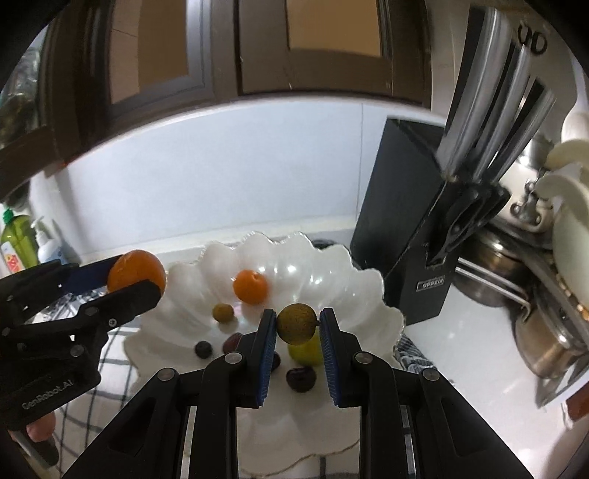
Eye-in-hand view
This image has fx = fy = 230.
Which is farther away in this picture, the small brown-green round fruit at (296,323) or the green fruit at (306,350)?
The green fruit, I'd say.
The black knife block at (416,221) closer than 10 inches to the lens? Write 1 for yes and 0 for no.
1
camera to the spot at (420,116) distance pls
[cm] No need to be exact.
It's 28 centimetres away.
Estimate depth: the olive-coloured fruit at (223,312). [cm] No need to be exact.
It's about 26 centimetres away.
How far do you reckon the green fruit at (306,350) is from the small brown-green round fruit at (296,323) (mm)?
108 millimetres
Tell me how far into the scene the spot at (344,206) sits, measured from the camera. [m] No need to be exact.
It's roughly 0.37 metres from the lens.
